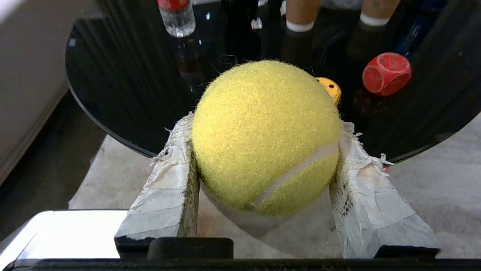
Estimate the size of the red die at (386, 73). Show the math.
Real size ≈ 6.6 cm
Endpoints: (372, 59), (401, 88)
Size in pixels = √((401 − 372)² + (88 − 59)²) = 41 px
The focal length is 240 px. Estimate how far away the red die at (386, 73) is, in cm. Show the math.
Distance = focal length × real size ÷ size in pixels = 240 × 6.6 ÷ 41 = 38.6 cm
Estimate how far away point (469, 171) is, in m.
0.758
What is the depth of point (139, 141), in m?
0.367
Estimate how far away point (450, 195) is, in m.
0.719
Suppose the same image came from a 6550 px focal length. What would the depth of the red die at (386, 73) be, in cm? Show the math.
Distance = focal length × real size ÷ size in pixels = 6550 × 6.6 ÷ 41 = 1054.4 cm
